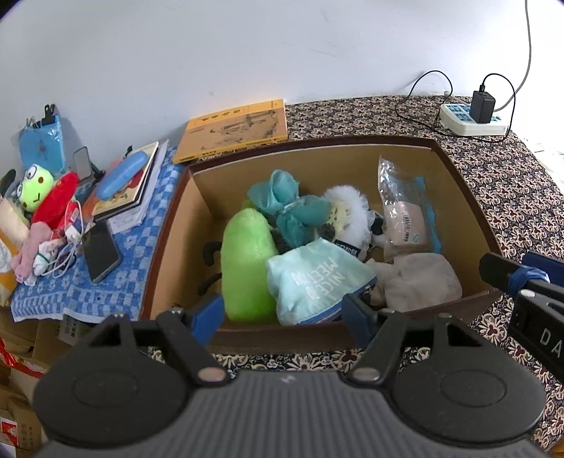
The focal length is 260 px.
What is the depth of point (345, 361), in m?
0.25
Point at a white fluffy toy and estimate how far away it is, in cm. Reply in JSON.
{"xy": [348, 211], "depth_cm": 26.8}
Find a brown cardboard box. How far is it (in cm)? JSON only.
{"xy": [169, 225], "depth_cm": 25.9}
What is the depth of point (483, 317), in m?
0.24
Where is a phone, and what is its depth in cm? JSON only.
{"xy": [102, 250], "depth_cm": 40.6}
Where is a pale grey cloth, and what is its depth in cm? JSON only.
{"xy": [419, 278], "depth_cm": 22.4}
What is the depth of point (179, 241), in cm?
27.5
